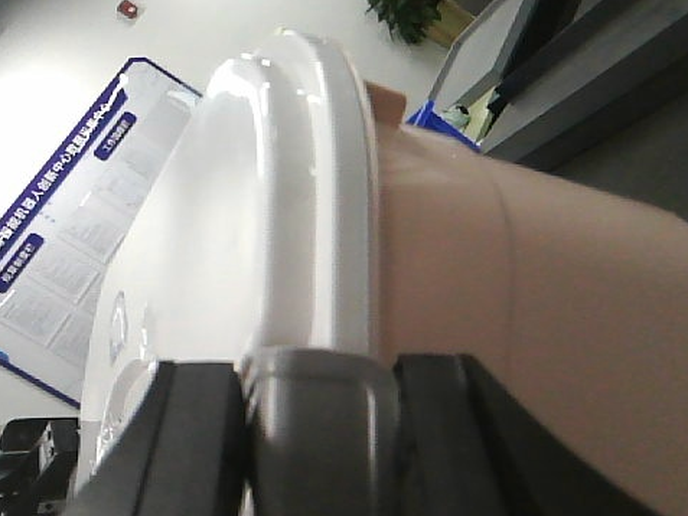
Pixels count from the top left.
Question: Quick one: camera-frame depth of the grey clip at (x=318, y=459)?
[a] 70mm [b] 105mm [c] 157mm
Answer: [b]

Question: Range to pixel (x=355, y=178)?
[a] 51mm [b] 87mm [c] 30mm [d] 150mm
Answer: [d]

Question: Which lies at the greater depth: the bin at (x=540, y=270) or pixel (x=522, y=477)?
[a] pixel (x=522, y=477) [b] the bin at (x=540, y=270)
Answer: [b]

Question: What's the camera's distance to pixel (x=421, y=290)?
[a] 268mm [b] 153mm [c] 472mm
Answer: [b]

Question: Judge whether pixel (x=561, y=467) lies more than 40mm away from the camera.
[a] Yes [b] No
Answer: [a]

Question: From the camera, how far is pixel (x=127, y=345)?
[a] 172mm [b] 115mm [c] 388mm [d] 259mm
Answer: [d]

